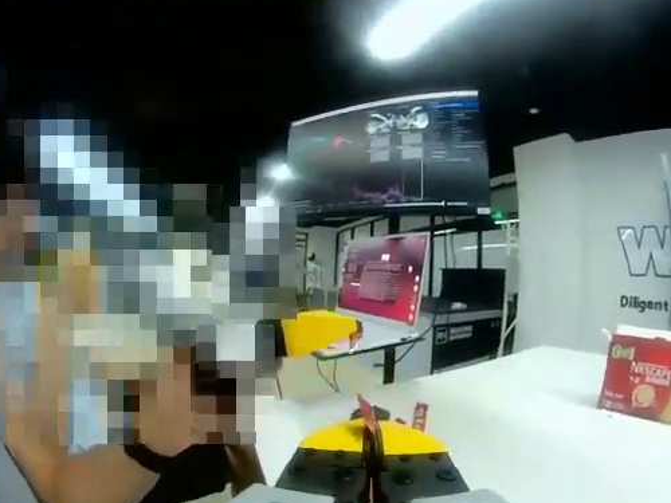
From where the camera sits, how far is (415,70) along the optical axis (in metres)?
1.960

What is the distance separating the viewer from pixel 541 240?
2190 mm

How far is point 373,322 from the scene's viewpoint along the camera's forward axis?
29.00 inches

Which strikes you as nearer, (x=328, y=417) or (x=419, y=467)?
(x=419, y=467)

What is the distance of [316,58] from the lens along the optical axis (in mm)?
1975

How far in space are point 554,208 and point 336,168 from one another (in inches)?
95.31

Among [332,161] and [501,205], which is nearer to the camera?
[332,161]

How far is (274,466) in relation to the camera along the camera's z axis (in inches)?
11.63

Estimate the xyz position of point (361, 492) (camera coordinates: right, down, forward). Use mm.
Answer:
(5, 61, 53)

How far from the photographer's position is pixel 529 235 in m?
2.315

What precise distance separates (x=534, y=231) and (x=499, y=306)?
85.0 centimetres

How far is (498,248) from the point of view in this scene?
342.7 cm

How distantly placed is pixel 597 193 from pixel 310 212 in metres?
2.755

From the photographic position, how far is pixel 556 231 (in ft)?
6.734

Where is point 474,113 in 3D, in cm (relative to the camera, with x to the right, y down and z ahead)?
(33.5, -36.7, 60.0)

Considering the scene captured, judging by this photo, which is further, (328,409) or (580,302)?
(580,302)

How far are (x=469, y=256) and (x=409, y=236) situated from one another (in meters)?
3.643
